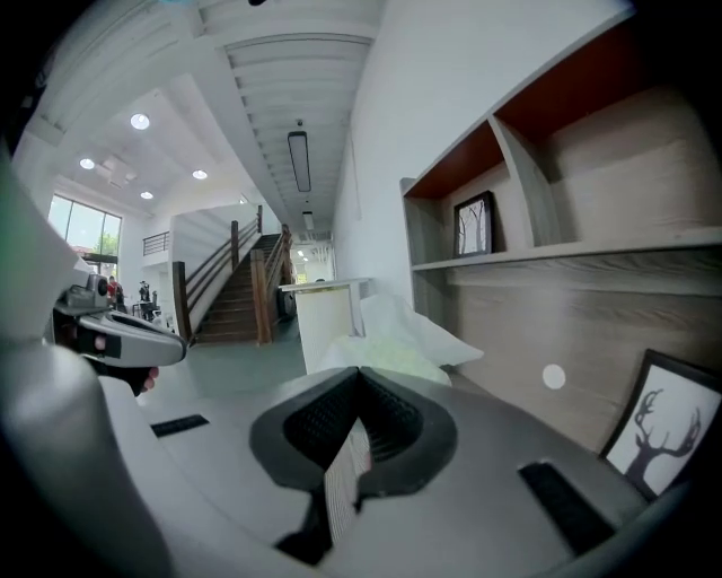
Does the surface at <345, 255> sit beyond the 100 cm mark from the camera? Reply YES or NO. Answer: YES
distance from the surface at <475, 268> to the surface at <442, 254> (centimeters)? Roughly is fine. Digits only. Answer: 12
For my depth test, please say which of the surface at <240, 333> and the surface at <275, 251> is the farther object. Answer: surface at <275, 251>
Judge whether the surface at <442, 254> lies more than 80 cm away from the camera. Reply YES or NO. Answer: NO
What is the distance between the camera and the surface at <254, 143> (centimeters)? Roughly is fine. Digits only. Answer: 151
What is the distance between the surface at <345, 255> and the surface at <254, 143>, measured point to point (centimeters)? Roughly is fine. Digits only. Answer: 195
